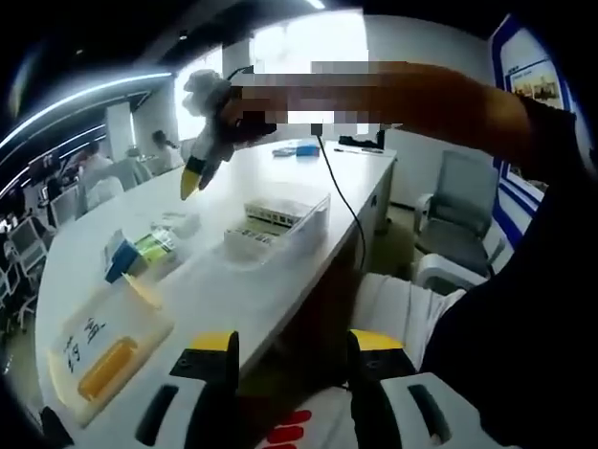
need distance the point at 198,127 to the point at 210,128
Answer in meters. ~3.572 meters
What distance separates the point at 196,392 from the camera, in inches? ~1.8 inches
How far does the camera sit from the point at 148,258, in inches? ~10.3 inches
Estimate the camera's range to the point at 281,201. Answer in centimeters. ~38.2 centimeters
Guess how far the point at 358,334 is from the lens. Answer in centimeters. ~9.2 centimeters
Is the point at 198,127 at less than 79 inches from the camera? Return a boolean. false
